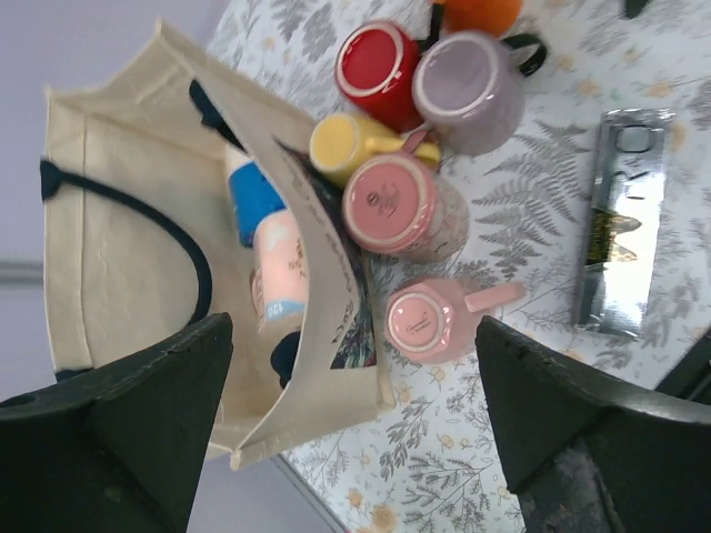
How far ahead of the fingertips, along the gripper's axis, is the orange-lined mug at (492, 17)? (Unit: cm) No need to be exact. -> Projected onto the approach axis, the distance from the fingertips to the orange-lined mug at (492, 17) comes to 37 cm.
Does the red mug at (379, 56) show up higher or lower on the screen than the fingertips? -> In the image, the red mug at (379, 56) appears higher than the fingertips.
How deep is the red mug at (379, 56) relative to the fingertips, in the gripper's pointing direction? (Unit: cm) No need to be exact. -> Measured along the approach axis, the fingertips are short of the red mug at (379, 56) by 34 cm.
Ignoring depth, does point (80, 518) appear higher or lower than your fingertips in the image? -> In the image, point (80, 518) appears lower than the fingertips.
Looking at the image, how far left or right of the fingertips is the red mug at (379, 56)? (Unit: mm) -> The TCP must translate sideways to align with the red mug at (379, 56), by 21 mm to the right.
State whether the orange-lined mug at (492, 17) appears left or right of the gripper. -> The orange-lined mug at (492, 17) is positioned to the gripper's right.
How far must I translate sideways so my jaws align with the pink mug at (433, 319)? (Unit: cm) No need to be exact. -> Centering the tool tip on the pink mug at (433, 319) calls for a sideways translation of 6 cm to the right.
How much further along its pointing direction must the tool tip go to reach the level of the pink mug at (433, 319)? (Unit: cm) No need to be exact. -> Counting only the direction the gripper points, the pink mug at (433, 319) is ahead of the jaw tips by 11 cm.
